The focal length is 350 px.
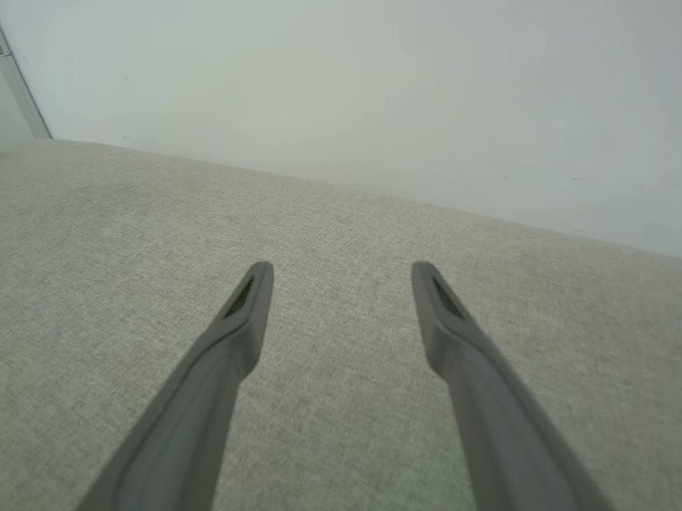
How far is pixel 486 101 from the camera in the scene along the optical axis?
0.368 m

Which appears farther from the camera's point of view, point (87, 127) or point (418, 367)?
point (87, 127)

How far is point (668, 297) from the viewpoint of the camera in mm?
184

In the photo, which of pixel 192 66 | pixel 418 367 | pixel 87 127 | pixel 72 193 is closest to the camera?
pixel 418 367

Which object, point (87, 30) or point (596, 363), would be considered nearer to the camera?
point (596, 363)

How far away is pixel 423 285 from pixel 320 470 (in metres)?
0.071

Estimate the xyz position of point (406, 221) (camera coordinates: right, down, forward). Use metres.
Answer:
(0.048, -0.025, 0.252)

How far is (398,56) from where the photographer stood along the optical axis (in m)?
0.380

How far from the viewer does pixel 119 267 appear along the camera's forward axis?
0.643 feet

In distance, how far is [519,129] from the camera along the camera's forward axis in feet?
1.212

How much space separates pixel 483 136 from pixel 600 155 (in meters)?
0.118

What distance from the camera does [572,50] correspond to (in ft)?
1.032

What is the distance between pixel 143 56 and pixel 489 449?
0.685 meters

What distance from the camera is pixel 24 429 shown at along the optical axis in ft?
0.396

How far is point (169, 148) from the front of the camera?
625mm

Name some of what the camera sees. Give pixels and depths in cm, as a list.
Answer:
- pale wall [381,107]: 42.0 cm
- dark upright strip [15,78]: 69.1 cm

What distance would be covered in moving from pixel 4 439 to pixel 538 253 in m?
0.276

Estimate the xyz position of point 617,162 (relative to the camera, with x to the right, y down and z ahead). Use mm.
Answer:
(283, -95, 347)
